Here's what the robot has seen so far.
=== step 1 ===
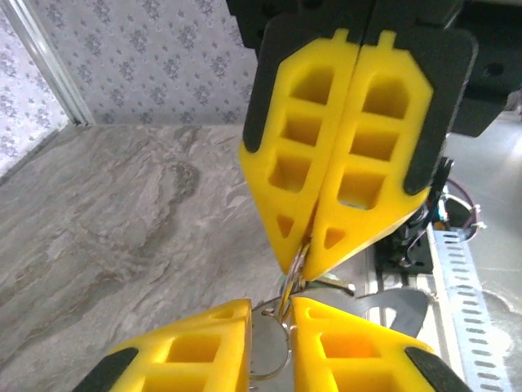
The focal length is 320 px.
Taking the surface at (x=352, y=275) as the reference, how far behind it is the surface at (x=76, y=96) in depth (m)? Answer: ~0.413 metres
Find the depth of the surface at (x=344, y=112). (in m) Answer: ~0.082 metres
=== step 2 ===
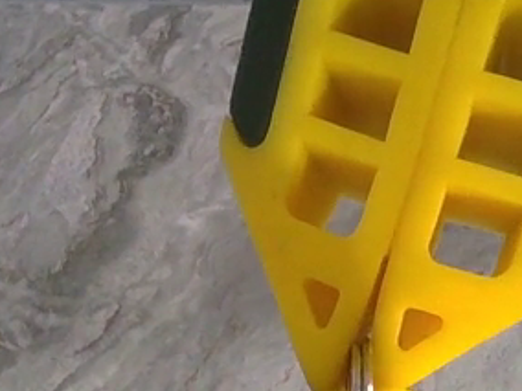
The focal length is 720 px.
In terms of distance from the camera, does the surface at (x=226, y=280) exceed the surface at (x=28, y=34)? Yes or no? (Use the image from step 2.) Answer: No
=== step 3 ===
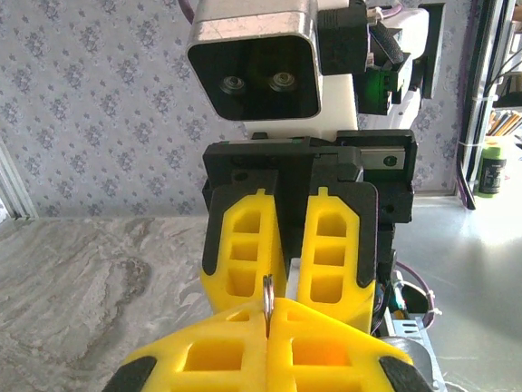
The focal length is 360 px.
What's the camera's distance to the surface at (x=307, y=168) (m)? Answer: ~0.153 metres
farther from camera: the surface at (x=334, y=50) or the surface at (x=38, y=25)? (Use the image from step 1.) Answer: The surface at (x=38, y=25)
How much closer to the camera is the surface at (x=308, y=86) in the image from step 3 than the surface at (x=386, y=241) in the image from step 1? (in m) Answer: 0.302 metres
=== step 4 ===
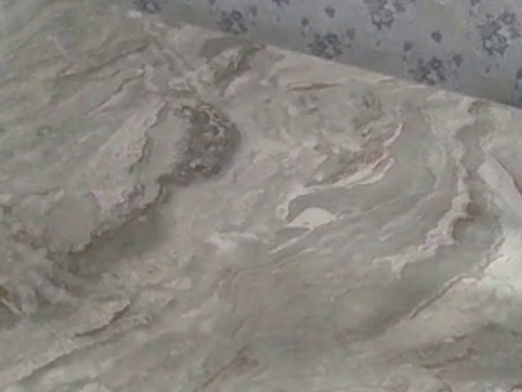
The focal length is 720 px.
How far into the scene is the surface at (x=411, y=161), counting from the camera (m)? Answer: ~0.572 metres
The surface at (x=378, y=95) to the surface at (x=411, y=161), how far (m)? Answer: ~0.099 metres
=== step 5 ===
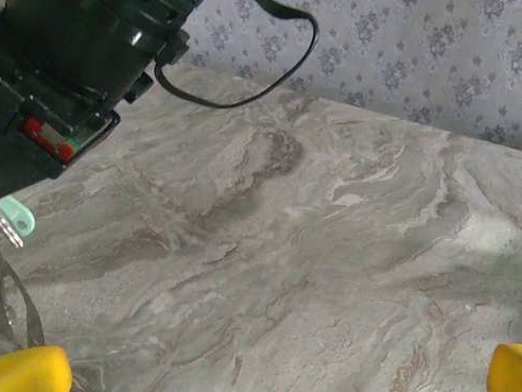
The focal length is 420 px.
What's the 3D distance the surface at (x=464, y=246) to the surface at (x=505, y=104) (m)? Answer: ~0.321 metres
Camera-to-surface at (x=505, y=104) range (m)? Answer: ~0.616 metres
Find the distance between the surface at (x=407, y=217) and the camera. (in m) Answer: ~0.448 metres
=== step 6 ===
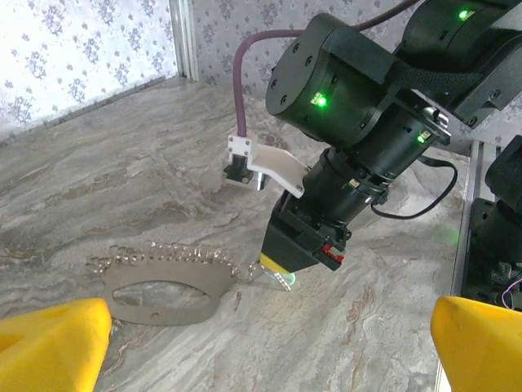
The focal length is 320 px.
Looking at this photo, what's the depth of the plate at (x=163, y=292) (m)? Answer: ~0.340 metres
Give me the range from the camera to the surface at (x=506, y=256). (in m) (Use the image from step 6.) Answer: ~0.370 metres
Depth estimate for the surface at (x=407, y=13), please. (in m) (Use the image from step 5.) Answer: ~0.628 metres
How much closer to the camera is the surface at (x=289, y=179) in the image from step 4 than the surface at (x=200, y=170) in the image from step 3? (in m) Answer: 0.249 metres
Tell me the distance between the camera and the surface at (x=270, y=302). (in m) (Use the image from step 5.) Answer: ~0.358 metres
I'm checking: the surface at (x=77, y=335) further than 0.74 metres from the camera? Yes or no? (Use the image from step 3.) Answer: No
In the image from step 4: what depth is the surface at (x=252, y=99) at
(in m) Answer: ~0.632 metres
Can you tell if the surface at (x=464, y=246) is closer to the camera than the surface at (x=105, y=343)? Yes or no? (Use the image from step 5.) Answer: No
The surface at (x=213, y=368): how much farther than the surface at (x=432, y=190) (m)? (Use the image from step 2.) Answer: ~0.350 metres
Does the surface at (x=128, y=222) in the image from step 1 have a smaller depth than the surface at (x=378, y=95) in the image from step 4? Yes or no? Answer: Yes
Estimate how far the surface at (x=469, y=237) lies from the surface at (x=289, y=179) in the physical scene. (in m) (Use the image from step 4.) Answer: ~0.137 metres
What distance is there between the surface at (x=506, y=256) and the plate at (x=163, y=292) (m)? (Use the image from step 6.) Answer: ~0.392 metres
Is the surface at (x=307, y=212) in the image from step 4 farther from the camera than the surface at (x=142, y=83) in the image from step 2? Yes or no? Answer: No
